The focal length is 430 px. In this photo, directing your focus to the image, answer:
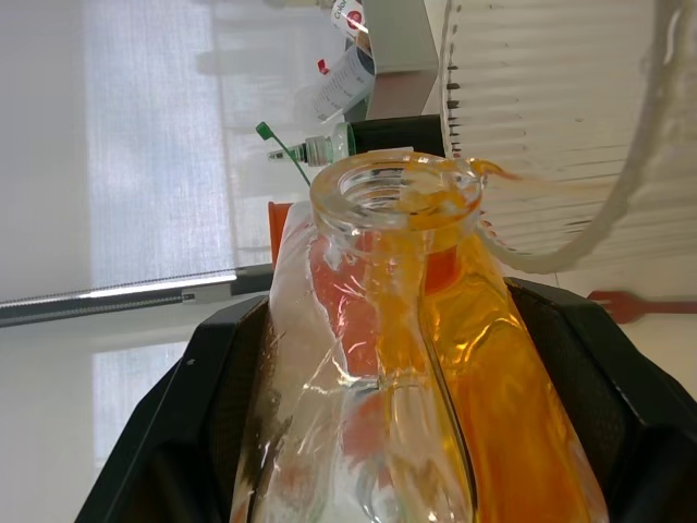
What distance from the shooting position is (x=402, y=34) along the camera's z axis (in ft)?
1.133

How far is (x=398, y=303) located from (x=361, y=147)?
242mm

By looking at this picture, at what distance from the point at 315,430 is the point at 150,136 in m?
0.852

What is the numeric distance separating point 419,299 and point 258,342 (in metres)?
0.032

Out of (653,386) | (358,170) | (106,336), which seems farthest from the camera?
(106,336)

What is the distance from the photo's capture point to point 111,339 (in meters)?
0.721

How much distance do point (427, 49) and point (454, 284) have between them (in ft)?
1.023

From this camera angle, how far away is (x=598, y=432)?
0.065m

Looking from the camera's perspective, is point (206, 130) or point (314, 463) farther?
point (206, 130)

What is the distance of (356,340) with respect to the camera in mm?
76

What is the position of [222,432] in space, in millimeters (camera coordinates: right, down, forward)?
(-19, 26, 65)

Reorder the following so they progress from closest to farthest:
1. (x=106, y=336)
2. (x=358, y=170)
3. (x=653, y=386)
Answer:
(x=653, y=386), (x=358, y=170), (x=106, y=336)

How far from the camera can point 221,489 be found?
0.210ft

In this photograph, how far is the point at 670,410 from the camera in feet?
0.192

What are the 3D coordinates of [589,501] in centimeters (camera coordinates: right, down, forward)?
(3.6, 3.6, 6.3)

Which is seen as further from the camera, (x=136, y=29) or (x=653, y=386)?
(x=136, y=29)

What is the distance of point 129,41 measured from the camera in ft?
2.748

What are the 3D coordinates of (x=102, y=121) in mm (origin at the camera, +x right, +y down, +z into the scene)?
(-452, -258, 799)

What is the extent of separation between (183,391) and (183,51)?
0.952m

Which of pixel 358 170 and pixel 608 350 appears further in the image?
pixel 358 170

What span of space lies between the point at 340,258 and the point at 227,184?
762 millimetres

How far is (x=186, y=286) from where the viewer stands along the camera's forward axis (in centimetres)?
74.0

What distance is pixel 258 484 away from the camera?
6.8 cm
